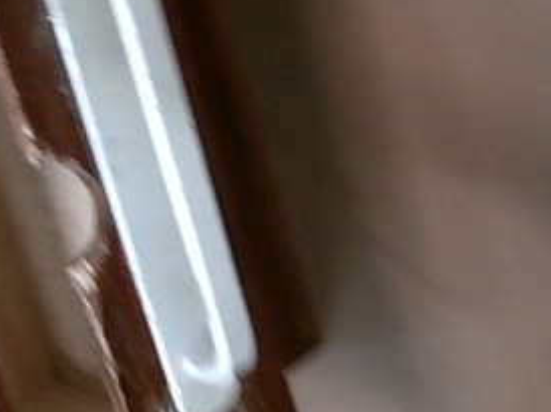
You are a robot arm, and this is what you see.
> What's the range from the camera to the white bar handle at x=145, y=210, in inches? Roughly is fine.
11 in or so.
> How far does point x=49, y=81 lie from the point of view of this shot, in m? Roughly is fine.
The depth is 0.27 m.
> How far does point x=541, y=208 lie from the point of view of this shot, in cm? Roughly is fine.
Around 36 cm.
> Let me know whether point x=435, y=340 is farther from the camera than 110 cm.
No
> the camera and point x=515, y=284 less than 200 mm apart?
No
